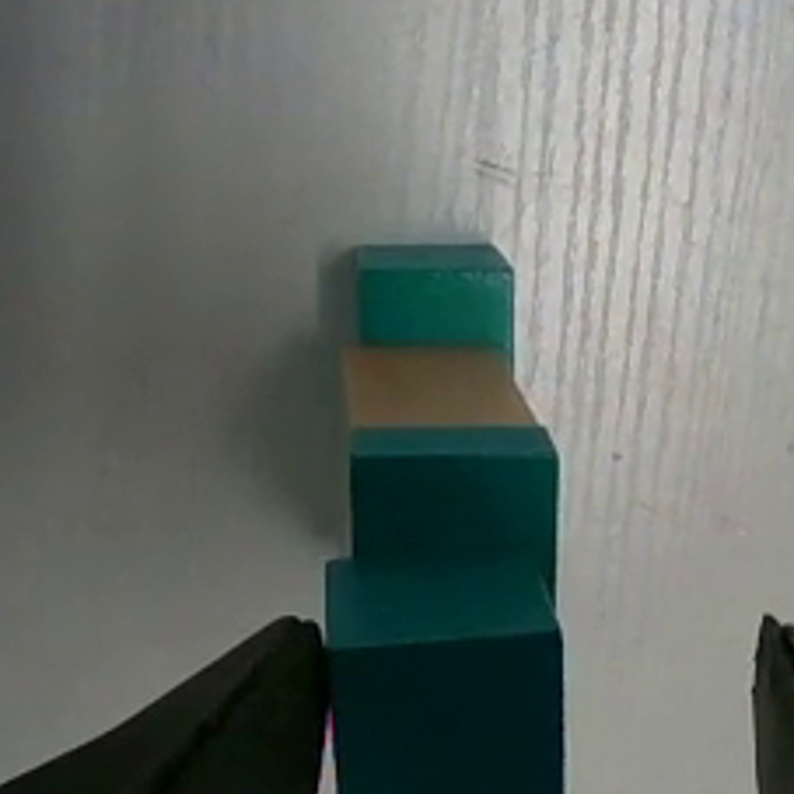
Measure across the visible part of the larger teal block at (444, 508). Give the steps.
Real span ~ 2.4 cm
Opposite edges: (351, 508), (557, 508)
Apparent span = 557 - 351 = 206 px
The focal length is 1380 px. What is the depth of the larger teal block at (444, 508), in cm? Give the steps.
Distance from the camera = focal length * real span / apparent span = 1380 * 2.4 / 206 = 16.1 cm
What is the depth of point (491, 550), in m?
0.17
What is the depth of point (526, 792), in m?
0.15
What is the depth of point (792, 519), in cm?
27.0
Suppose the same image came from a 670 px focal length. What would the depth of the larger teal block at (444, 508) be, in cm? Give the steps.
Distance from the camera = focal length * real span / apparent span = 670 * 2.4 / 206 = 7.8 cm
